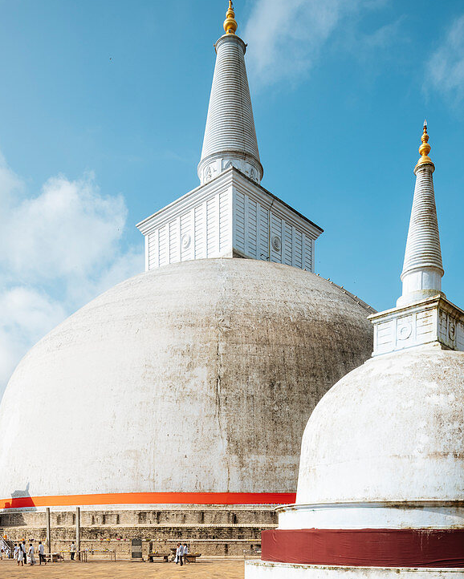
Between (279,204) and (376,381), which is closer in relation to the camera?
(376,381)

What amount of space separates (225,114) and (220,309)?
13.4m

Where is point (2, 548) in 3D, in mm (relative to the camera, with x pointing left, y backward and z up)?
(8346, -25167, -9351)

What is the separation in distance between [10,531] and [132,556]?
611cm

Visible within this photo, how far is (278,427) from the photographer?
22508mm

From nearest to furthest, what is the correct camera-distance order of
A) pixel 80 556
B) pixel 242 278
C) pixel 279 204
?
1. pixel 80 556
2. pixel 242 278
3. pixel 279 204

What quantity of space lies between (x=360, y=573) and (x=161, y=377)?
14.7 metres

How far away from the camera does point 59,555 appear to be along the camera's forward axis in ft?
73.0

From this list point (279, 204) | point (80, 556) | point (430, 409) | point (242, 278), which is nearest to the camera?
point (430, 409)

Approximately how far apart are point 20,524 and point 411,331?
1747 centimetres

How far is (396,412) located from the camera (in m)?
10.1

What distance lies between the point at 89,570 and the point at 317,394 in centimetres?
932

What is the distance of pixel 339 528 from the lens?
9.95 m

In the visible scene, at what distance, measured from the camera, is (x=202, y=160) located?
111ft

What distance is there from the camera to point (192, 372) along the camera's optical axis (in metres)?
22.9

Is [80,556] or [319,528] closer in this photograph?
[319,528]

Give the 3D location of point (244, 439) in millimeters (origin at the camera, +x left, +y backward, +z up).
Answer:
(-414, -22131, -4852)

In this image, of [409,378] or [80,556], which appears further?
[80,556]

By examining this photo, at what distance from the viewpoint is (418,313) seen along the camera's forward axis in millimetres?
13041

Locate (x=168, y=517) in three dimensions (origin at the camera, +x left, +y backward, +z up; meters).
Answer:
(1.99, -21.50, -7.11)

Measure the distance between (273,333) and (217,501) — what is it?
595cm

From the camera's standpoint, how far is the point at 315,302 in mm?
26130

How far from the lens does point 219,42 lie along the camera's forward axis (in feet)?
115
